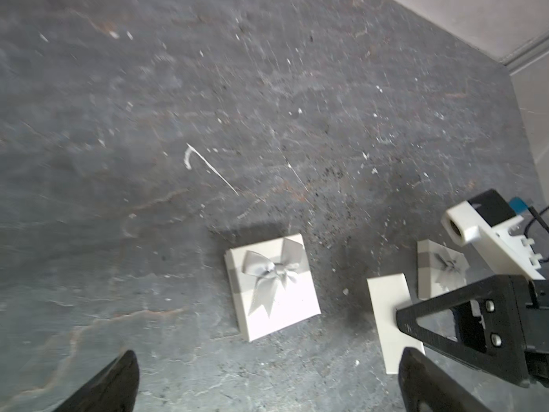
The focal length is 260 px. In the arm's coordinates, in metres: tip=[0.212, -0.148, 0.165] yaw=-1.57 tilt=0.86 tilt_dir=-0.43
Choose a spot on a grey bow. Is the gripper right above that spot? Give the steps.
Grey bow: at (279, 273)
Where the gripper would land: (190, 330)
Gap right in the picture ≈ 0.068 m
Gap up in the picture ≈ 0.045 m
Picture right, in the arm's axes = (cos(yaw), sin(yaw)) = (cos(-1.57), sin(-1.57)) = (0.001, -1.000)
Picture up, in the arm's axes = (-sin(yaw), cos(yaw)) = (1.000, 0.001)
Move = gap right · picture right + gap up · picture up = 0.068 · (0.001, -1.000) + 0.045 · (1.000, 0.001) = (0.045, -0.068) m
Goal = tip + move = (0.212, -0.148) + (0.045, -0.068) = (0.257, -0.216) m
Length of the move = √(0.045² + (-0.068)²) = 0.082 m
Lined up (within 0.02 m)? 0.082 ≥ 0.02, so no
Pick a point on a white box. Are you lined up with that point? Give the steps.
White box: at (295, 306)
Where the gripper would land: (190, 330)
Gap right in the picture ≈ 0.085 m
Gap up in the picture ≈ 0.018 m
Picture right, in the arm's axes = (cos(yaw), sin(yaw)) = (cos(-1.57), sin(-1.57)) = (0.001, -1.000)
Picture up, in the arm's axes = (-sin(yaw), cos(yaw)) = (1.000, 0.001)
Move = gap right · picture right + gap up · picture up = 0.085 · (0.001, -1.000) + 0.018 · (1.000, 0.001) = (0.018, -0.085) m
Goal = tip + move = (0.212, -0.148) + (0.018, -0.085) = (0.230, -0.233) m
Length of the move = √(0.018² + (-0.085)²) = 0.087 m
Lined up (within 0.02 m)? 0.087 ≥ 0.02, so no
